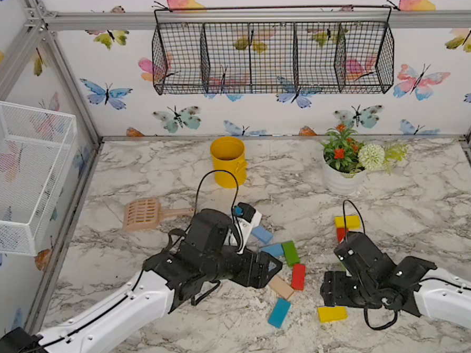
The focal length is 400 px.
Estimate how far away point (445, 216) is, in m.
1.06
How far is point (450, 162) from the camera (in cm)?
118.1
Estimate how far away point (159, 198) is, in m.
1.09
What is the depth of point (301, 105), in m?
1.19
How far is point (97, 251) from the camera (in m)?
0.99
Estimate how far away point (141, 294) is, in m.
0.54
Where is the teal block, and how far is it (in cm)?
(278, 313), 89.0 cm
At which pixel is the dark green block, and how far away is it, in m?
(291, 257), 0.976 m
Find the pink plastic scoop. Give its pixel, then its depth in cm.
(140, 214), 103.7 cm
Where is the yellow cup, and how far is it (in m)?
(229, 157), 1.057 m
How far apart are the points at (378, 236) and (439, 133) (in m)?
0.47
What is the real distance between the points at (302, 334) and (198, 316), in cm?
23.2
